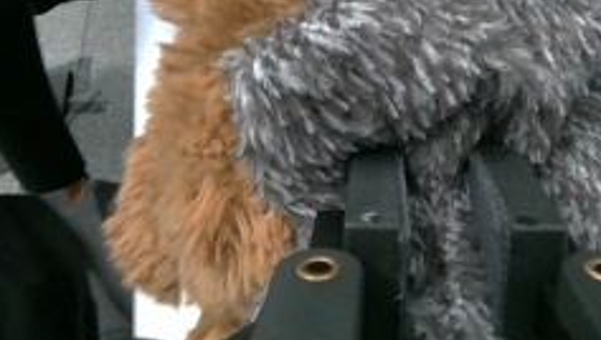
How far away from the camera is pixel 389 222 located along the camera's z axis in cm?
7.4

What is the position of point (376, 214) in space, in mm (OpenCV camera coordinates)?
(11, 6, 76)

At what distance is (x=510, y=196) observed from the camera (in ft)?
0.253

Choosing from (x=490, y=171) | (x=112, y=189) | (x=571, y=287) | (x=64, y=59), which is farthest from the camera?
(x=64, y=59)

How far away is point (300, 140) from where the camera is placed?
0.309 feet

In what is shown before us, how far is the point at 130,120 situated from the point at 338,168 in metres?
1.355

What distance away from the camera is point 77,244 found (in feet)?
1.381

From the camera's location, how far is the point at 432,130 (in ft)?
0.301

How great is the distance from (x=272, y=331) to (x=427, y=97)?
46 millimetres

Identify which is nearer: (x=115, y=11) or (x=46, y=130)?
(x=46, y=130)

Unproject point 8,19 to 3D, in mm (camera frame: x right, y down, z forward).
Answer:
(-230, -121, 465)

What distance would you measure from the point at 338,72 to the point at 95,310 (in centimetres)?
32.9

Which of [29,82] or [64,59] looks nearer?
[29,82]

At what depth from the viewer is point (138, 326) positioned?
0.261 m

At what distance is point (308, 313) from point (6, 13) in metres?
0.479

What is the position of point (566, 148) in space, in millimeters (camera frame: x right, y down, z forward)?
(50, -4, 98)

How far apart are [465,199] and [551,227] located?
0.92 inches

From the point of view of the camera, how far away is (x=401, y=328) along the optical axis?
77 millimetres

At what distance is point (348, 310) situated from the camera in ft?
0.206

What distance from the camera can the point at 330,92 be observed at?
0.298ft

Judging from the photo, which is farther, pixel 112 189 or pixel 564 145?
pixel 112 189

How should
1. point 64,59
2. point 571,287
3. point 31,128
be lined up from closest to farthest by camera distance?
point 571,287 → point 31,128 → point 64,59

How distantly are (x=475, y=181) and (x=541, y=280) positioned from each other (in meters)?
0.021
